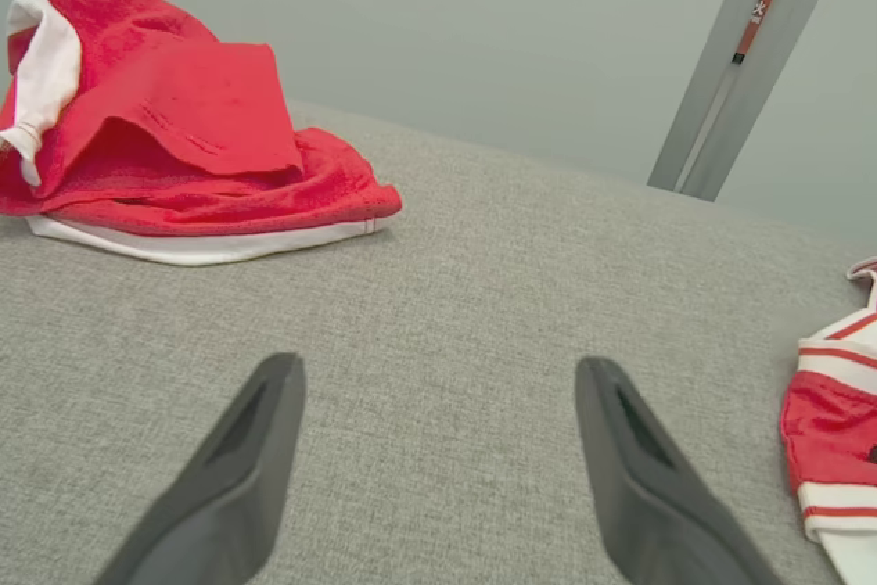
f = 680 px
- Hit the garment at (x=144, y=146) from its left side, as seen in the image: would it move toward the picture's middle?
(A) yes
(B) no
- (A) yes
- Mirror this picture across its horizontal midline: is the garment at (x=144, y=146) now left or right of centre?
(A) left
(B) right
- (A) left
